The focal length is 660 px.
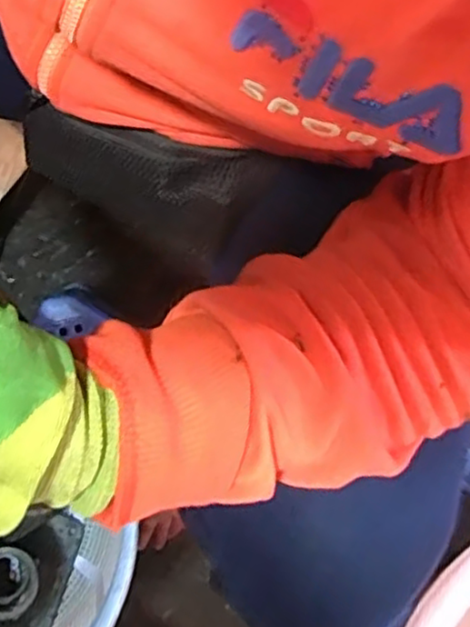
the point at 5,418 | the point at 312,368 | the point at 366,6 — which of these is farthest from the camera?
the point at 312,368

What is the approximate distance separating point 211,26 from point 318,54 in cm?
3.9

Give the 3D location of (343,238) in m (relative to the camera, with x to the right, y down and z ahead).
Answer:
(0.052, -0.038, 0.325)

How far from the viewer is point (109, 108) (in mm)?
331

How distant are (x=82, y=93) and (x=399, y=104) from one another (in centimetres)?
18.6

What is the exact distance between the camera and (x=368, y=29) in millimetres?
174

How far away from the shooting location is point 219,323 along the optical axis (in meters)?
0.27

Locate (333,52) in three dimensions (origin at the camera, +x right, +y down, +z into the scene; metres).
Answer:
(0.029, -0.075, 0.185)

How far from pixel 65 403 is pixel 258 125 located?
12.1 cm

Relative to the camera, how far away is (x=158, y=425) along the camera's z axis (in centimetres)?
23.1

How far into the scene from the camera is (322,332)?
0.27 metres

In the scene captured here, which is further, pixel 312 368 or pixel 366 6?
pixel 312 368

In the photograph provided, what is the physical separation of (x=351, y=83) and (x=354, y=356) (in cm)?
11.1

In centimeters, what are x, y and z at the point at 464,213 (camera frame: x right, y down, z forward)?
(8.4, -3.9, 25.4)

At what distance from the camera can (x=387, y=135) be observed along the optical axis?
0.21 m

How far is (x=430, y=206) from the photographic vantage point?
287mm

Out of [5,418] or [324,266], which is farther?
[324,266]

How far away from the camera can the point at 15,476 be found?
206mm

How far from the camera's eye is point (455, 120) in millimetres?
194

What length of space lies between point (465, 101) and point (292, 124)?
61mm

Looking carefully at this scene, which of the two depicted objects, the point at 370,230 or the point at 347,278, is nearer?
the point at 347,278

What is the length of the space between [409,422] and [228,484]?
7.7 centimetres

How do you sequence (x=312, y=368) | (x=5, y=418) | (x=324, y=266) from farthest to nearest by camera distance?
1. (x=324, y=266)
2. (x=312, y=368)
3. (x=5, y=418)
